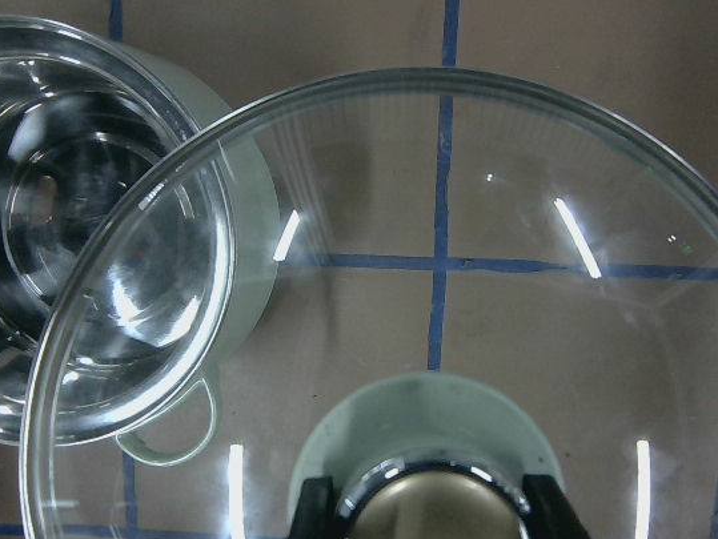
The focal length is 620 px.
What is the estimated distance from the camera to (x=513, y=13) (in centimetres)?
43.8

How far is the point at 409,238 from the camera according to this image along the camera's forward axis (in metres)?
0.47

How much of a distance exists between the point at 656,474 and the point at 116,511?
1.439 ft

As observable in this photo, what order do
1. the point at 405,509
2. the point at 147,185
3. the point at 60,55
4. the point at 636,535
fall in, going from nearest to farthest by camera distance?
the point at 405,509, the point at 147,185, the point at 60,55, the point at 636,535

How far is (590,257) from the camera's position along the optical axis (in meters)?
0.46

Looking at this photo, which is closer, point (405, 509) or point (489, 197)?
point (405, 509)

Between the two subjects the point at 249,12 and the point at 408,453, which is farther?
the point at 249,12

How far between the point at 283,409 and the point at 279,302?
0.09m

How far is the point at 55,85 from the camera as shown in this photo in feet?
1.30

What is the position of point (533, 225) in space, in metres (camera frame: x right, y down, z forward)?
(0.129, -0.033, 0.457)

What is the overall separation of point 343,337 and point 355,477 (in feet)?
1.09

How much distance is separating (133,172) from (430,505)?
0.36 m

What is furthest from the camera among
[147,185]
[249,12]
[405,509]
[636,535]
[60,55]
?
[636,535]

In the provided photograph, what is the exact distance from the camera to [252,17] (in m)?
0.45

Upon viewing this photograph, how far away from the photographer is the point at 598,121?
187 mm

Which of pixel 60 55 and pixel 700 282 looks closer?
pixel 60 55

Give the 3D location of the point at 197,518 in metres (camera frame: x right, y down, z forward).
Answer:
(-0.133, 0.206, 0.510)

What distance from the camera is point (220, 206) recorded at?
13.28 inches

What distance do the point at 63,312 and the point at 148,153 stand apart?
0.25 metres

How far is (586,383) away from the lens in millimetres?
470

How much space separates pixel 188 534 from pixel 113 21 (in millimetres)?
404

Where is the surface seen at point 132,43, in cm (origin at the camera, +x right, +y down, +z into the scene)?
(-16.4, -16.4, 46.0)

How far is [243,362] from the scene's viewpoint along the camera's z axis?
19.22 inches
